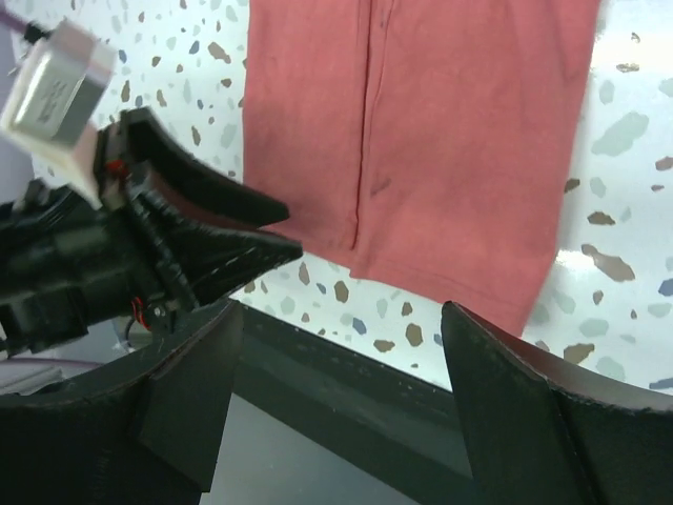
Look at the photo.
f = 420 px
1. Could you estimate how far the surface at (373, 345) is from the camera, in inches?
13.5 inches
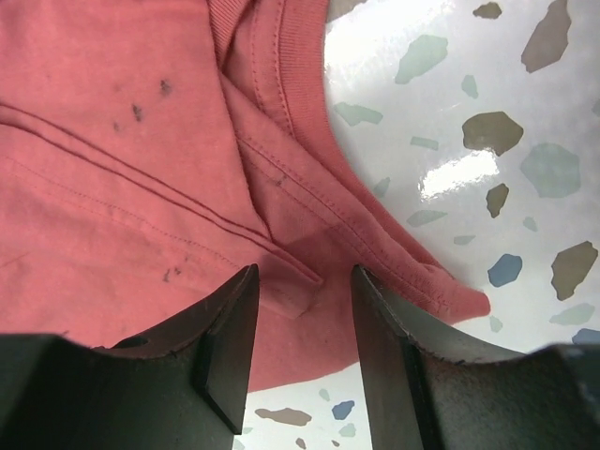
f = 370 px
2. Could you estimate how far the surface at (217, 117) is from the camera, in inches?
5.3 inches
